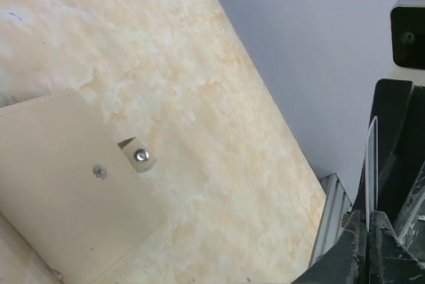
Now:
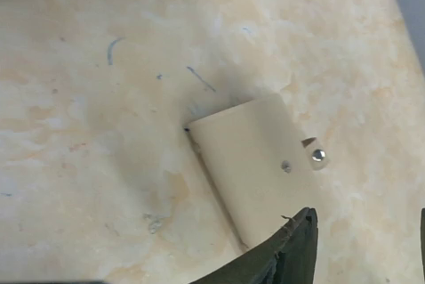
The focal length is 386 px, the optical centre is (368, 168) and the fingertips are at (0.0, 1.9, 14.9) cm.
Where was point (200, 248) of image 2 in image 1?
out of view
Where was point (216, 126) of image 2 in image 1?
out of view
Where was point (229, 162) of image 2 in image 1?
[12, 173]
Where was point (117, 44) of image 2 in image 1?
out of view
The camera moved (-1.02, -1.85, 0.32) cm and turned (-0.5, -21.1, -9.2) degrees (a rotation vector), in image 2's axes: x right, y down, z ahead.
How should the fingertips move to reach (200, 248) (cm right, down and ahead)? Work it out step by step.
Match in image 1: out of view, so can't triangulate
Depth ≈ 23.7 cm
Right of the camera = (x − centre x) × depth / focal length = (200 − 368) × 23.7 / 386 = -10.3 cm
Down from the camera = (y − centre y) × depth / focal length = (248 − 168) × 23.7 / 386 = 4.9 cm
From the fingertips = (right, down, depth) − fingertips = (-10.3, 4.9, 23.7) − (0.0, 1.9, 14.9) = (-10.3, 3.0, 8.8) cm
Is that point where the fingertips would close? no
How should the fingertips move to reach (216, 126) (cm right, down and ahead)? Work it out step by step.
Match in image 1: out of view, so can't triangulate
Depth ≈ 24.0 cm
Right of the camera = (x − centre x) × depth / focal length = (216 − 368) × 24.0 / 386 = -9.5 cm
Down from the camera = (y − centre y) × depth / focal length = (126 − 168) × 24.0 / 386 = -2.6 cm
From the fingertips = (right, down, depth) − fingertips = (-9.5, -2.6, 24.0) − (0.0, 1.9, 14.9) = (-9.5, -4.5, 9.1) cm
Is that point where the fingertips would close? no
